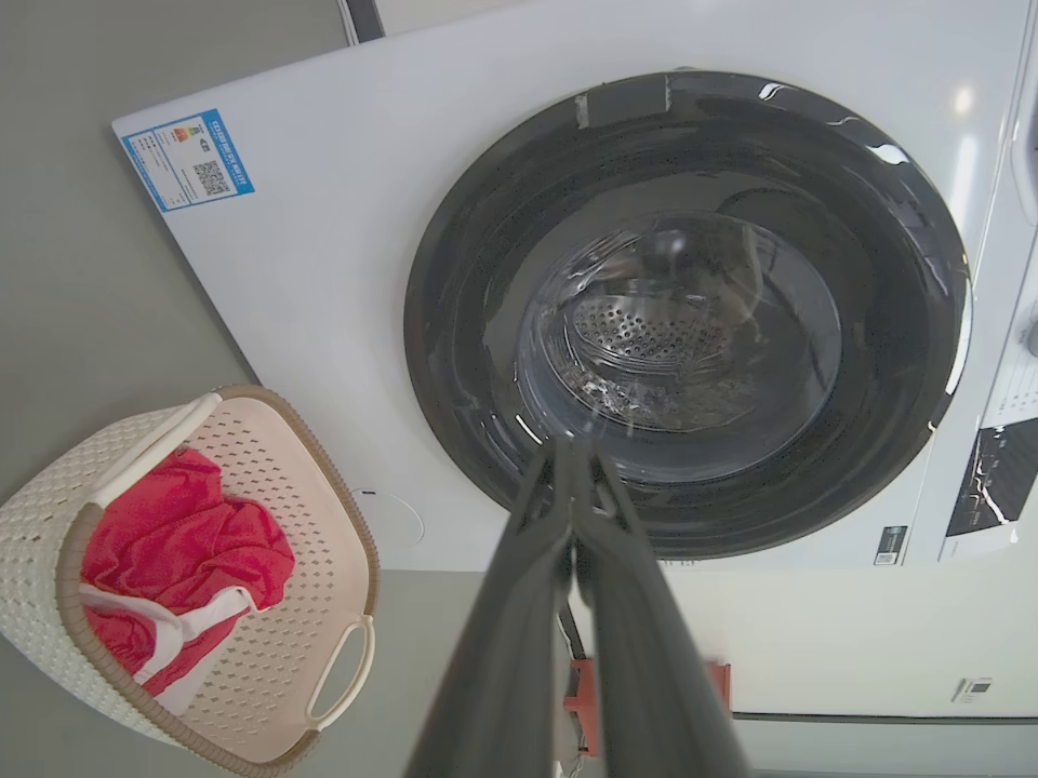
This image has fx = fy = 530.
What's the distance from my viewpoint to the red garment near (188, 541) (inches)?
about 17.9 inches

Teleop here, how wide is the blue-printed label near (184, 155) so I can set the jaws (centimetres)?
about 7.1 centimetres

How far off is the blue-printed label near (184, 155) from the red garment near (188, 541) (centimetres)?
about 34.7 centimetres

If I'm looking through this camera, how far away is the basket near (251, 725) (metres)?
about 0.455 metres

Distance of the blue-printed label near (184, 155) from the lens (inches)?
about 18.4 inches

